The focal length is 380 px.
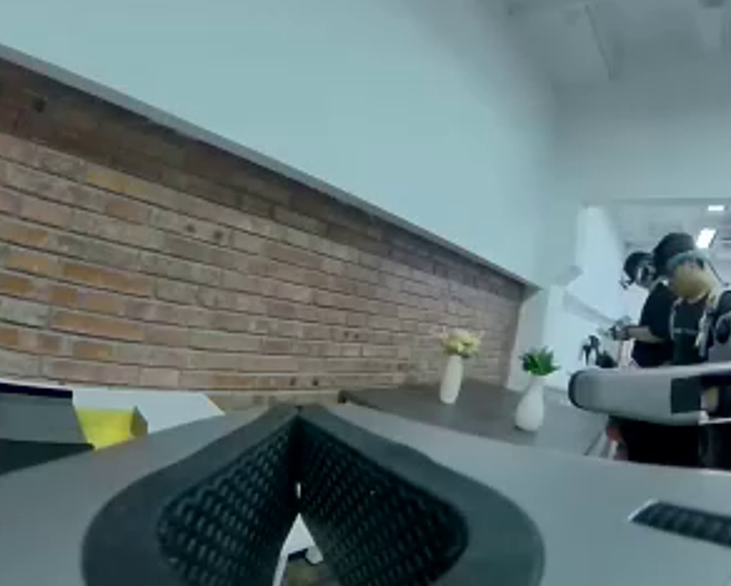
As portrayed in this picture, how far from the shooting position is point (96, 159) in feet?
2.237

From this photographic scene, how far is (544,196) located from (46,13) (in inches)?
117.10

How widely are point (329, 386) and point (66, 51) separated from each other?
128.4 cm

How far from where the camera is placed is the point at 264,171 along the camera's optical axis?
3.408ft

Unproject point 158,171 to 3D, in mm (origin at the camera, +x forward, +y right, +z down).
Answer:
(803, -505, -291)

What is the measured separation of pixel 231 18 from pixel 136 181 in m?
0.476

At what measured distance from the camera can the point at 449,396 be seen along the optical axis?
1.606 m

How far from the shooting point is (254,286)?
1081mm

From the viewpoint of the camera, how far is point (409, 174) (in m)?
1.361

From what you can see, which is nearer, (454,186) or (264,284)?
(264,284)

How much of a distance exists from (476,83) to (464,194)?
0.602m

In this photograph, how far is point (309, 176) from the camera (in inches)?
40.41

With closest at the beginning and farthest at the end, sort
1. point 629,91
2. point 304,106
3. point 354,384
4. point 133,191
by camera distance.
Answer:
point 133,191, point 304,106, point 354,384, point 629,91

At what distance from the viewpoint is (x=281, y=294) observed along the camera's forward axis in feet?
3.816

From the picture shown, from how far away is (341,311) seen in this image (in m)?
1.384

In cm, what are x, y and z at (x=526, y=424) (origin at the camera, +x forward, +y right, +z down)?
(136.9, 58.9, 48.3)

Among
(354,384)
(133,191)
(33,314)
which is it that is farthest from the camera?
(354,384)

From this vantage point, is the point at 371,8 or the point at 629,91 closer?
the point at 371,8

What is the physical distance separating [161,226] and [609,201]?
3.035m

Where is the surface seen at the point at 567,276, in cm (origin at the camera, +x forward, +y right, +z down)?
(286.6, 156.0, -8.8)

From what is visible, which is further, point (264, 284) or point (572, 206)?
point (572, 206)

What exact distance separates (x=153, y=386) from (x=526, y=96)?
2692mm

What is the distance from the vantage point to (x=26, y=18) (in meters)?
0.403
